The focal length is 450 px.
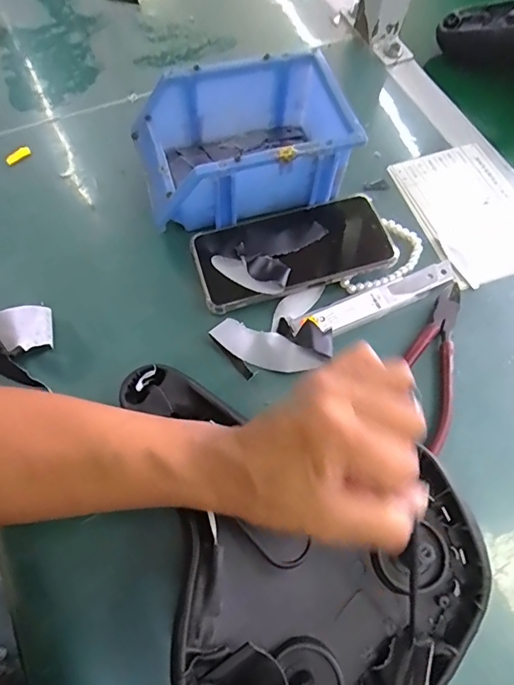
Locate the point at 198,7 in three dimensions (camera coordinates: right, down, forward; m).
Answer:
(-0.149, -0.856, 1.148)

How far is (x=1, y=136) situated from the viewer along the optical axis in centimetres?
46.2

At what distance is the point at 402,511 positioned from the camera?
200 millimetres

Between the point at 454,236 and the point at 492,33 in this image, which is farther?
the point at 492,33

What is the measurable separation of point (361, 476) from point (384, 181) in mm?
339

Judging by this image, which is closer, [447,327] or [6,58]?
[447,327]

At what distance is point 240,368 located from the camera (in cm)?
34.9

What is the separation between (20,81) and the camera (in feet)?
1.605

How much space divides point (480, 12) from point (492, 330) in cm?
39.8

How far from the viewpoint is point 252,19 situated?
1.194 m

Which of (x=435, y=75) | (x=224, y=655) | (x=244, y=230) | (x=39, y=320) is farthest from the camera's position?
(x=435, y=75)

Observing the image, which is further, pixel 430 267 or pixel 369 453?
pixel 430 267

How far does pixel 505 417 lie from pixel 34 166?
1.587 feet

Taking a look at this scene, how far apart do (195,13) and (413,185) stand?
1.009 metres

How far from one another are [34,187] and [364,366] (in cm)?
37.4

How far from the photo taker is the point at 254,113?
1.464ft

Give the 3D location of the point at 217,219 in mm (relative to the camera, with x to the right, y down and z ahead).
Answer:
(-35, -108, 395)

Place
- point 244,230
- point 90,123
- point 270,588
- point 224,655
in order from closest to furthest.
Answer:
point 224,655, point 270,588, point 244,230, point 90,123

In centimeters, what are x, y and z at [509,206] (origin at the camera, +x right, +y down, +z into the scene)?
(24.4, -13.1, 43.5)

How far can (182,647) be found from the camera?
0.727ft

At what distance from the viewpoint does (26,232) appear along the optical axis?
40.8cm

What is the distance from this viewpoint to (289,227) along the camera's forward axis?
1.284 feet
